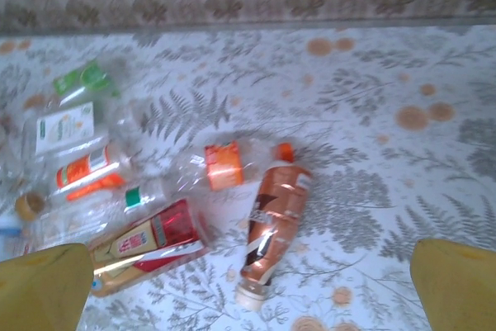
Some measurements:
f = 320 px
Split the photo with one vertical cut so the copper-coloured bottle located at (274, 224) and the flat red-labelled bottle located at (150, 245) land in different parts: is the copper-coloured bottle located at (274, 224) in the right or left part?
=> right
If a card slides sideways across the lens and the flat red-labelled bottle located at (150, 245) is still visible after the copper-coloured bottle located at (274, 224) is hidden, which side did the card come from, left or right?
=> right
